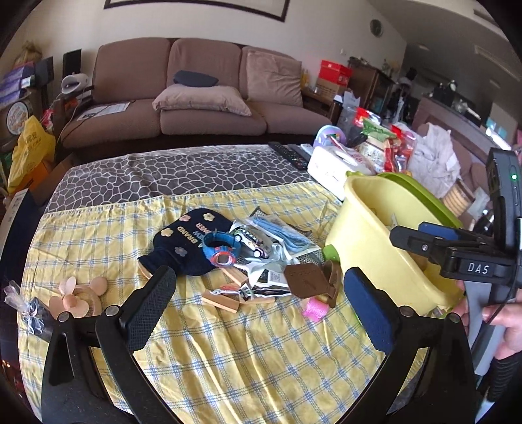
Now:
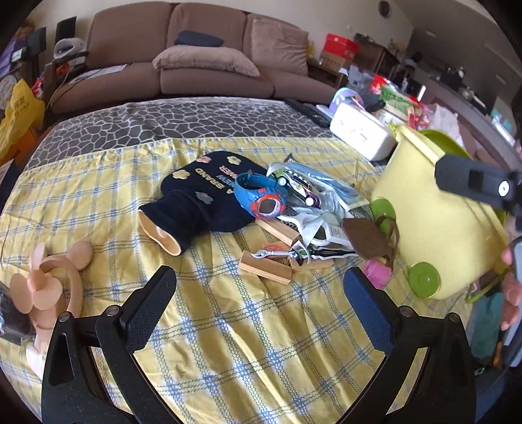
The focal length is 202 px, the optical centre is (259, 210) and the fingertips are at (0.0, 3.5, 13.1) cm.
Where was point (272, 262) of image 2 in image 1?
[225, 297]
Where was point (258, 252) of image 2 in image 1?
[215, 290]
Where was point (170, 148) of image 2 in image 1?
[161, 206]
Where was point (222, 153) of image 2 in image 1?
[200, 210]
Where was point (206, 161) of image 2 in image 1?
[186, 219]
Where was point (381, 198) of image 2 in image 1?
[331, 245]
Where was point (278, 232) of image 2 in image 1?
[232, 276]
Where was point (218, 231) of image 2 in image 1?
[190, 275]
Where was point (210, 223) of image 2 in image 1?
[183, 271]
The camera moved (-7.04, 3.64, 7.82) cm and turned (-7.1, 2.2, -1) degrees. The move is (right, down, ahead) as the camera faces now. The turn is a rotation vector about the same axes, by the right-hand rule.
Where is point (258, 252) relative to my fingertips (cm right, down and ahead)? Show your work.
Same point in image 1: (215, 290)
Lens distortion: too large to triangulate
Depth ~ 18.3 cm
Right of the camera = (x - centre x) * depth / focal length = (258 - 259) * 18.3 / 202 = -0.1 cm
Down from the camera = (y - centre y) * depth / focal length = (252 - 210) * 18.3 / 202 = 3.8 cm
Offset = (right, down, depth) - fingertips = (-0.1, 3.8, 18.3) - (0.0, 3.5, 13.1) = (-0.1, 0.3, 5.2) cm
Between the fingers? no
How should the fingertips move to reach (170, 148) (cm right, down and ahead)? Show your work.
Same point in image 1: (161, 206)
Lens distortion: too large to triangulate
Depth ~ 27.1 cm
Right of the camera ~ -13.2 cm
Down from the camera ~ -9.3 cm
Offset = (right, down, depth) - fingertips = (-13.2, -9.3, 27.1) - (0.0, 3.5, 13.1) = (-13.2, -12.8, 14.0) cm
Between the fingers? no
